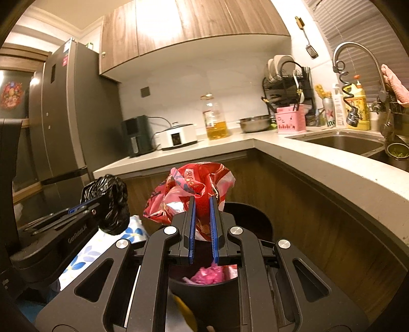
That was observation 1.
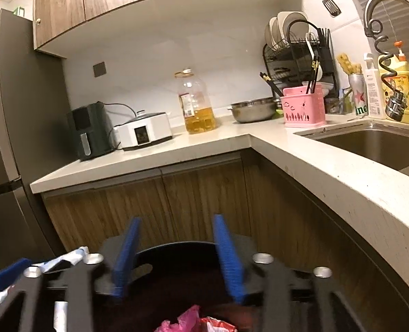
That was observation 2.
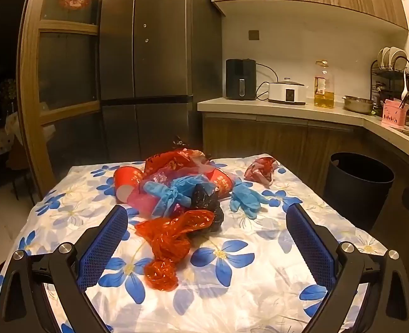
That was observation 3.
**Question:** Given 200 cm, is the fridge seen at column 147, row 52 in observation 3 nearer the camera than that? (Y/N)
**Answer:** Y

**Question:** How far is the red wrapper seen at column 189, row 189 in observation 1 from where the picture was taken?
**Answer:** The red wrapper seen at column 189, row 189 in observation 1 sits about 13.1 cm away.

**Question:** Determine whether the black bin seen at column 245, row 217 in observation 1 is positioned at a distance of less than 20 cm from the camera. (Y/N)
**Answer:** N

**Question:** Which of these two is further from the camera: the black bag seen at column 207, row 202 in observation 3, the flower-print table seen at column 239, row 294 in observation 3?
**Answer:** The more distant is the black bag.

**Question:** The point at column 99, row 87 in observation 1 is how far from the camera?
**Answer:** I'd estimate 93.3 cm.

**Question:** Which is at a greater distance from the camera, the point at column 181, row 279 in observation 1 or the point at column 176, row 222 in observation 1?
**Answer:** That's the point at column 181, row 279 in observation 1.

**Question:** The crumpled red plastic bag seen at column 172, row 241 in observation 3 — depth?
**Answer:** Roughly 24.9 cm from the viewpoint.

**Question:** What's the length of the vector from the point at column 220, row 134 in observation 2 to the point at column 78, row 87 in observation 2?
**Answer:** I get 103.3 cm.

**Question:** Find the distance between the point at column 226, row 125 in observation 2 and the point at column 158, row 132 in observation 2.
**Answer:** Around 39.4 cm, point to point.

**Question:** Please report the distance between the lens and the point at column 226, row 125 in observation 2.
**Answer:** Roughly 114.9 cm.

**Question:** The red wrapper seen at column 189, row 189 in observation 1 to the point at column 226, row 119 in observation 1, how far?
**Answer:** About 123.1 cm apart.

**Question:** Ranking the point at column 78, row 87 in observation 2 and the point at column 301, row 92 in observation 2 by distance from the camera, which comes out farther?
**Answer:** I'd go with the point at column 78, row 87 in observation 2.

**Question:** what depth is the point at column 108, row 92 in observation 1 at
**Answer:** Depth: 106.3 cm.

